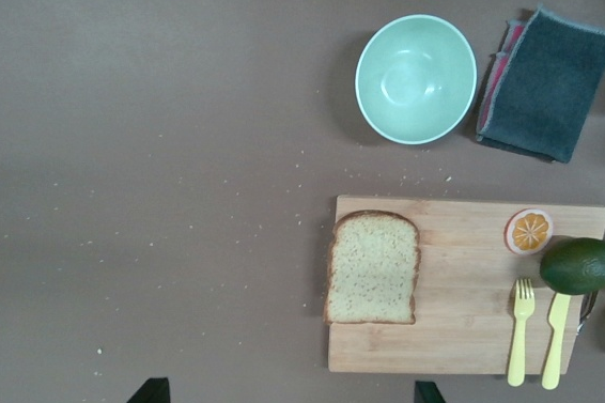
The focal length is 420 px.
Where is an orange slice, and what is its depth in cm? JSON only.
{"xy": [530, 227], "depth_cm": 49.3}
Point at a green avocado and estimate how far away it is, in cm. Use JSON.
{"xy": [578, 265], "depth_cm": 45.4}
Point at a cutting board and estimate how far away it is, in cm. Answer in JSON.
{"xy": [462, 331], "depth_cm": 53.9}
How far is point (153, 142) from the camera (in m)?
0.467
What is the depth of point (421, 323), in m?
0.534
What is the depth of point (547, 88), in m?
0.443
